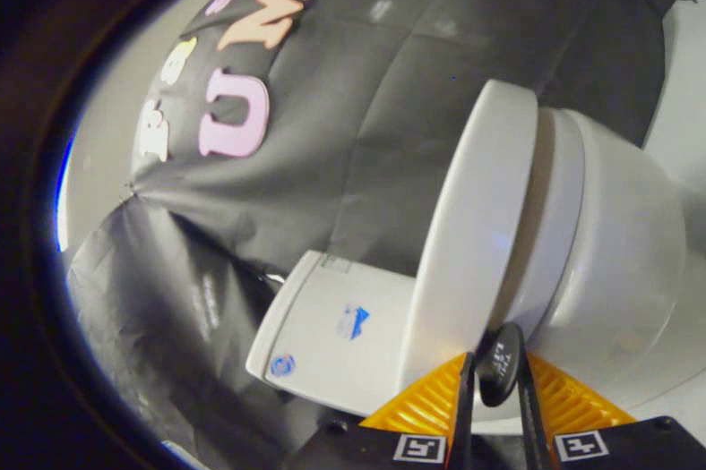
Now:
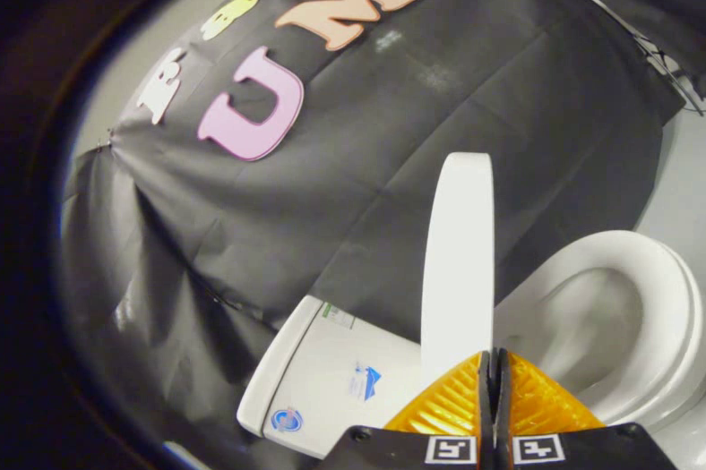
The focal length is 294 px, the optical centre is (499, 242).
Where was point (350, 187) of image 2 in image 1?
[332, 147]
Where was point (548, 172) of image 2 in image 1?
[521, 79]
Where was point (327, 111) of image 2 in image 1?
[292, 93]
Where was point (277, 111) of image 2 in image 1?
[252, 109]
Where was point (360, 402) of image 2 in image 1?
[347, 341]
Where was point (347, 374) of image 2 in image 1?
[337, 317]
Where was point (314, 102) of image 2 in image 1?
[278, 91]
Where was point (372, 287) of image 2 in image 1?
[379, 231]
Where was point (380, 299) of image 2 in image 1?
[386, 240]
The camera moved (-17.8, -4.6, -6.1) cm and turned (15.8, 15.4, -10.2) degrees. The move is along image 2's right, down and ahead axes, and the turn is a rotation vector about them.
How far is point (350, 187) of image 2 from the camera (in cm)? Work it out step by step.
In image 1: (332, 147)
Lens distortion: too large to triangulate
Depth: about 59.0 cm
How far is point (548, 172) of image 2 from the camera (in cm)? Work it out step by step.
In image 1: (521, 79)
Lens distortion: too large to triangulate
Depth: about 70.3 cm
